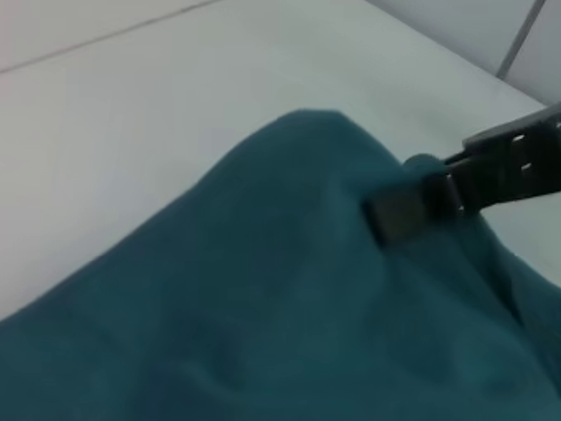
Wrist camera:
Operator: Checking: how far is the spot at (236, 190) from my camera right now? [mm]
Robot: Approx. 484 mm
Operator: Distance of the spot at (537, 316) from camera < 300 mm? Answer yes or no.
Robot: No
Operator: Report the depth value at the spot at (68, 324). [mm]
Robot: Approx. 389 mm
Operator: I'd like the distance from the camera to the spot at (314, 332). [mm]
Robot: Approx. 431 mm
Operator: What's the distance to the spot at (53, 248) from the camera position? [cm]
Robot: Approx. 43.7 cm
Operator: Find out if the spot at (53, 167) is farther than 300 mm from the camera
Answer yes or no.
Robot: Yes
